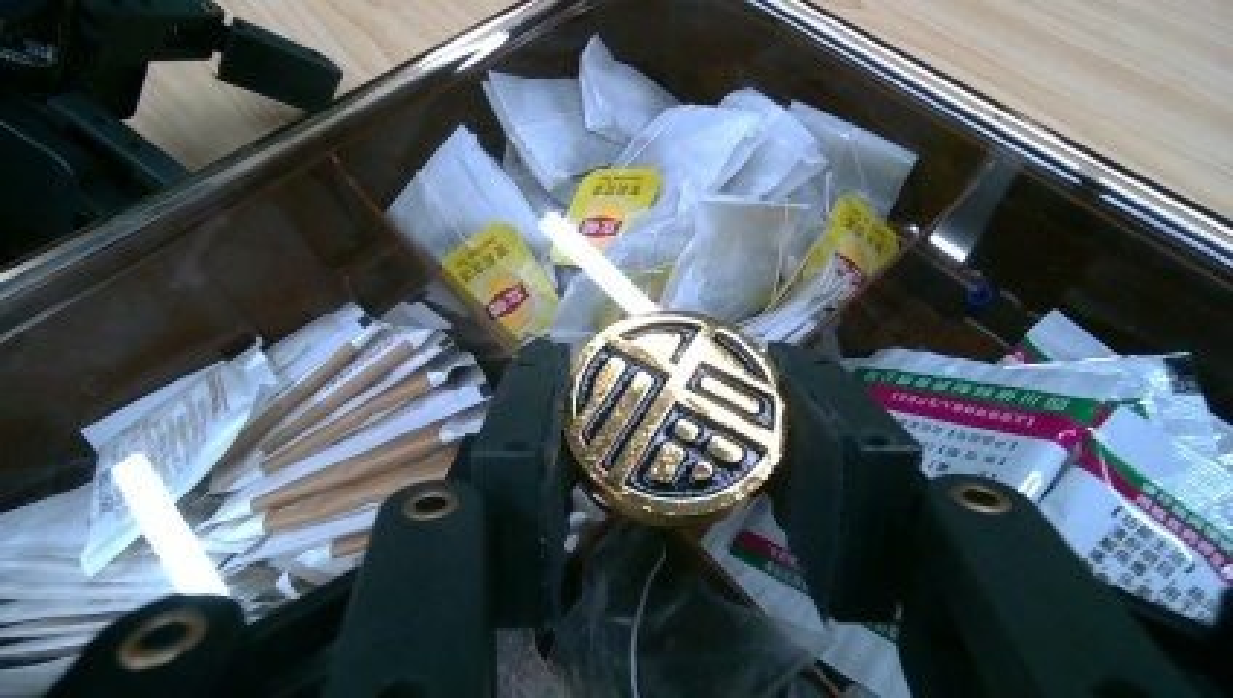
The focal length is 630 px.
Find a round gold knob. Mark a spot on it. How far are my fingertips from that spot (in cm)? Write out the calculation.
Where the fingertips would meet: at (665, 385), depth ≈ 11.2 cm
Round gold knob: at (676, 417), depth ≈ 8.7 cm
Ahead = object depth − fingertip depth = 8.7 − 11.2 = -2.5 cm
Right of the fingertips ≈ 0.0 cm
Down from the fingertips ≈ 0.3 cm
Straight-line distance = √(ahead² + right² + down²) = √((-2.5)² + 0.0² + 0.3²) = 2.5 cm
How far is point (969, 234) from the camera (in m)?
0.176
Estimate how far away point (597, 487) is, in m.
0.085
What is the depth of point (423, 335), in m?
0.166
